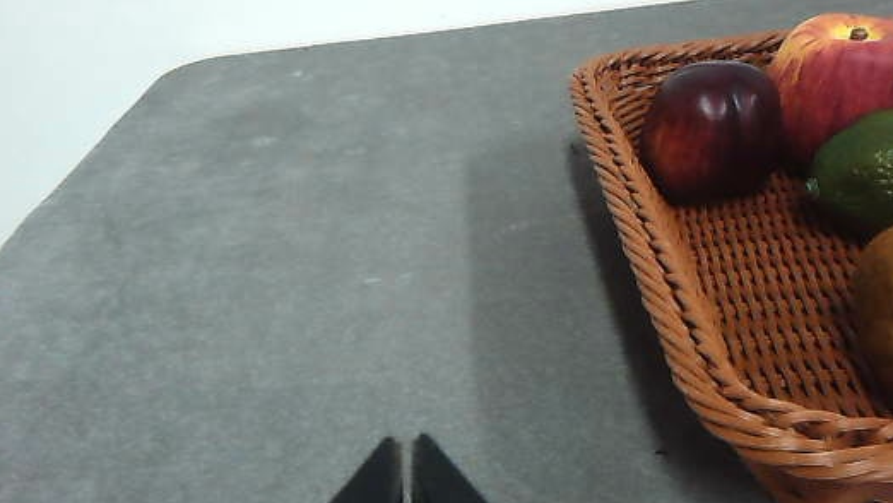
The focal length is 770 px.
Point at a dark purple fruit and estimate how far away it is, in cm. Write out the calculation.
Pixel: (710, 125)
Edge pixels: (700, 61), (720, 199)
Size in the image = sqrt((720 - 700)**2 + (199 - 61)**2) = 139 px
Real size ~ 6.3 cm
Distance = focal length * real size / size in the image = 770 * 6.3 / 139 = 34.9 cm
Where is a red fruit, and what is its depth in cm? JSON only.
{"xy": [854, 71], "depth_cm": 33.6}
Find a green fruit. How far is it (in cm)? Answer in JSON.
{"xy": [883, 170], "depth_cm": 30.5}
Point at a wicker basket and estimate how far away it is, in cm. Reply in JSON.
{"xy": [671, 247], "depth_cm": 26.4}
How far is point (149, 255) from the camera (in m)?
0.42
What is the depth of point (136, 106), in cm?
66.5
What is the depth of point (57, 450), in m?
0.30
